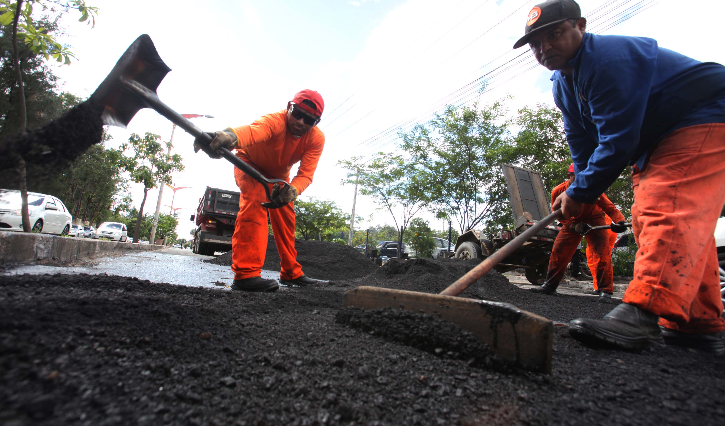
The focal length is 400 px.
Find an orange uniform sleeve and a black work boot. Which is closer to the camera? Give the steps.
Orange uniform sleeve: pixel (309, 163), depth: about 265.2 cm
Black work boot: pixel (620, 328), depth: about 142.7 cm
Comparison: 142.7 < 265.2
Closer to the camera: black work boot
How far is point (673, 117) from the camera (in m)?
1.534
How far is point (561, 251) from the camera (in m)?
3.431
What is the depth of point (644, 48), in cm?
157.1
